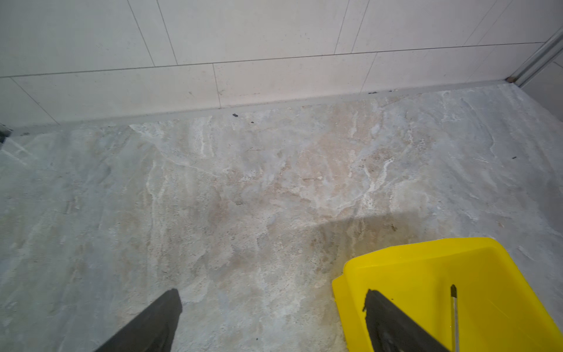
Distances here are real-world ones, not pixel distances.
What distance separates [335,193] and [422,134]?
22.8cm

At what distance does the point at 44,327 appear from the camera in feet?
0.69

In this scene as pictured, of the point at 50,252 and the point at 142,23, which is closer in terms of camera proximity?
the point at 50,252

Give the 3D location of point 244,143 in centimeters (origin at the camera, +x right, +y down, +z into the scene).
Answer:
(-5.6, -6.0, 34.9)

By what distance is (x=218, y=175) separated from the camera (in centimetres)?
31.4

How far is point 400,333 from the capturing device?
68mm

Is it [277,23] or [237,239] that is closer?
[237,239]

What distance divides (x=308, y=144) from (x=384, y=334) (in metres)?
0.30

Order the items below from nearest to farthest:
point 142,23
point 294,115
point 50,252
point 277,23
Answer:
point 50,252 < point 142,23 < point 277,23 < point 294,115

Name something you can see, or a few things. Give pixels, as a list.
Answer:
- bin [427, 259]

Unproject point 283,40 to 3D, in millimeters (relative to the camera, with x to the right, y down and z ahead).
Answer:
(13, -228, 344)

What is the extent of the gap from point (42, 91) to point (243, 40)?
332 millimetres

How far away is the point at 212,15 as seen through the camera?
0.29 m

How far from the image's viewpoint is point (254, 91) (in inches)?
15.82

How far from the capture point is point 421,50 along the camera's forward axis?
41.5 centimetres

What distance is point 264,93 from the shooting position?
41.0cm

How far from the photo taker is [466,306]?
236mm

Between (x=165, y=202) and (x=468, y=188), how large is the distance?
1.581 feet
